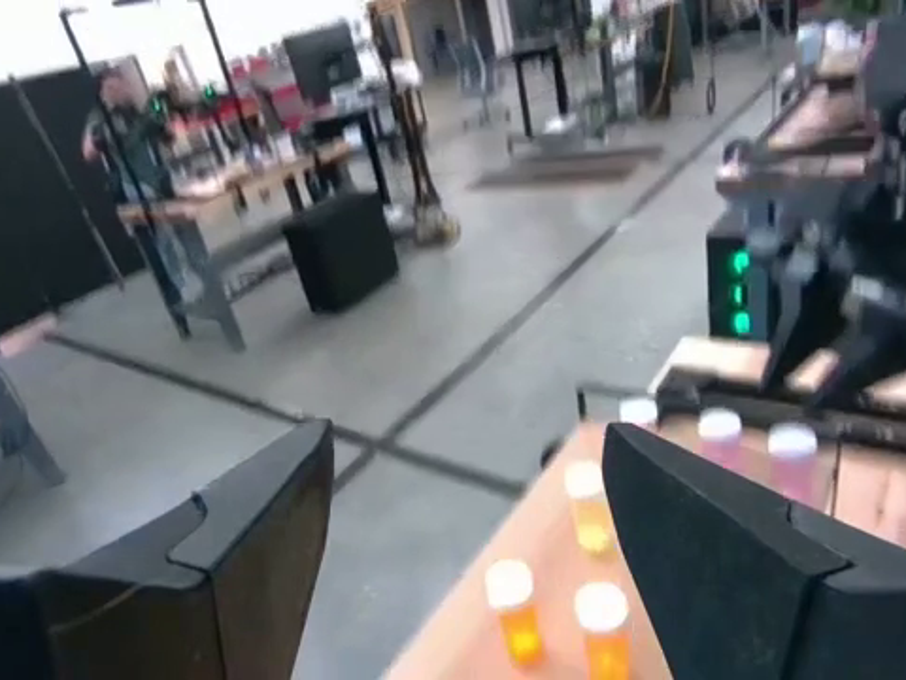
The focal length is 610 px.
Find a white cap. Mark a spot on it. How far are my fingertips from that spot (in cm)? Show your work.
Where the fingertips would meet: at (481, 452), depth ~ 11.0 cm
White cap: at (603, 611), depth ~ 31.7 cm
Ahead = object depth - fingertip depth = 31.7 - 11.0 = 20.7 cm
Right of the fingertips ~ 8.3 cm
Down from the fingertips ~ 11.9 cm
Distance = sqrt(ahead**2 + right**2 + down**2) = sqrt(20.7**2 + 8.3**2 + 11.9**2) = 25.3 cm
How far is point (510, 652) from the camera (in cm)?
36.4
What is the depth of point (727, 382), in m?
0.772
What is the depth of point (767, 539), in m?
0.065
